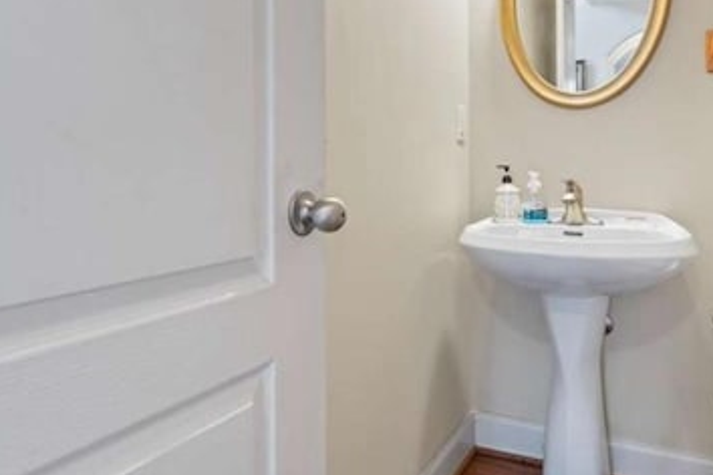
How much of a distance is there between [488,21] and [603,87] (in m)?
0.43

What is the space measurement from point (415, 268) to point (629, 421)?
2.73 ft

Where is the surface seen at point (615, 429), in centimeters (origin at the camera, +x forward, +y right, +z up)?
(181, 78, -58)

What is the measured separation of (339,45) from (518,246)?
0.63m

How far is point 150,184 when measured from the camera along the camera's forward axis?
548mm

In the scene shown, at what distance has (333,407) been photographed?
1206mm

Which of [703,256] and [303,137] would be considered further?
[703,256]

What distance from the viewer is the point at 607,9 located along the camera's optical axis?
1692mm

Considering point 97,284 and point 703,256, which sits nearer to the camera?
point 97,284

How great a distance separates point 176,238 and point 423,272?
1118 mm

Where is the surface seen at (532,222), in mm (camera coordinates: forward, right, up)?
(1670, 505, 47)

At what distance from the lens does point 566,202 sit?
1.63m

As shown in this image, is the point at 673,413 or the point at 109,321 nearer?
the point at 109,321

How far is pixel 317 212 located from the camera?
0.73 meters

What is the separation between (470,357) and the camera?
1.98 meters

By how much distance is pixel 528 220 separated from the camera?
1.69 meters

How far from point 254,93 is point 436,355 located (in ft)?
4.01

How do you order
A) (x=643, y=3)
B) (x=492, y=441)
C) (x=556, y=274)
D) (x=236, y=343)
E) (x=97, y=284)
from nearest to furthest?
(x=97, y=284), (x=236, y=343), (x=556, y=274), (x=643, y=3), (x=492, y=441)

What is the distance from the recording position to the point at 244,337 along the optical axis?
676mm

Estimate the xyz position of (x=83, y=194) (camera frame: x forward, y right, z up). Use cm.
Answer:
(49, -23, 4)

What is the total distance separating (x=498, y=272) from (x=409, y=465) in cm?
55

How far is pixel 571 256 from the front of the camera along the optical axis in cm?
134

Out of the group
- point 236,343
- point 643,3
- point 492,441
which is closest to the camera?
point 236,343
